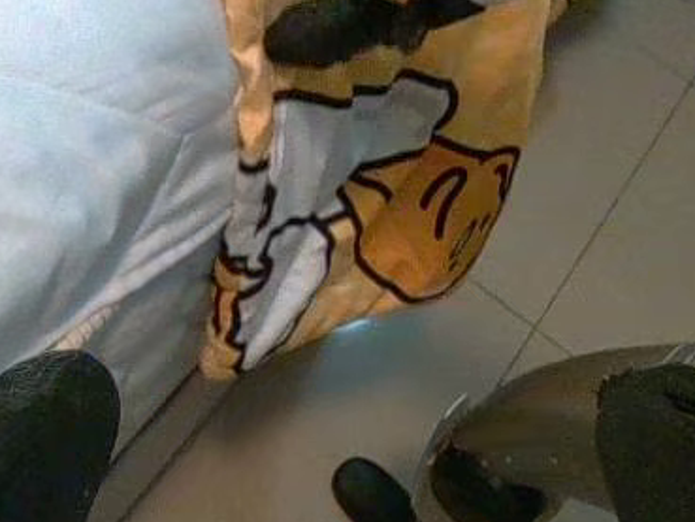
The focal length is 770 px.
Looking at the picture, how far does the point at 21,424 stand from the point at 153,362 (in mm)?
374

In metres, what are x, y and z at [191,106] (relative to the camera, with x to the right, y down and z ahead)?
(-0.068, -0.066, 0.338)

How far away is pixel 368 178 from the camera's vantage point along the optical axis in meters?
0.476

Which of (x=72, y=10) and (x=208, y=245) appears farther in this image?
(x=208, y=245)

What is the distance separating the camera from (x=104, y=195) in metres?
0.310

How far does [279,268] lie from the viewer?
1.463 ft

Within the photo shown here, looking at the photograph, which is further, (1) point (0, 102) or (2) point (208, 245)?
(2) point (208, 245)

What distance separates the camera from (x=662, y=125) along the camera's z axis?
1200 millimetres

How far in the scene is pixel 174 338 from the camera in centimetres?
43.9

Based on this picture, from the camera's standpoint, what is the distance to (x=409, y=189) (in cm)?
50.5

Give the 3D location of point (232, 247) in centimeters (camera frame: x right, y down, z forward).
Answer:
(-6.0, -0.6, 40.1)

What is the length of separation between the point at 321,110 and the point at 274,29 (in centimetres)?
5.7

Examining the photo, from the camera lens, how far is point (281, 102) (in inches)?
14.33

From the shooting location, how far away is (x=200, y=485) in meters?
0.803

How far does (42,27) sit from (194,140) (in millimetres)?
78

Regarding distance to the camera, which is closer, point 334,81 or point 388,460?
point 334,81

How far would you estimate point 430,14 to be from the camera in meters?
0.316

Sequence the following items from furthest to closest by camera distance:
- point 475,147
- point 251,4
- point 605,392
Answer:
point 475,147 → point 251,4 → point 605,392

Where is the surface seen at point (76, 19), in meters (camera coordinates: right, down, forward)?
(-0.107, -0.095, 0.306)

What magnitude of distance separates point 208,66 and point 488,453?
321 mm

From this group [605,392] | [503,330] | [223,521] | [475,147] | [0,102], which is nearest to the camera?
[605,392]

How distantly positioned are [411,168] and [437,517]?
0.969 feet
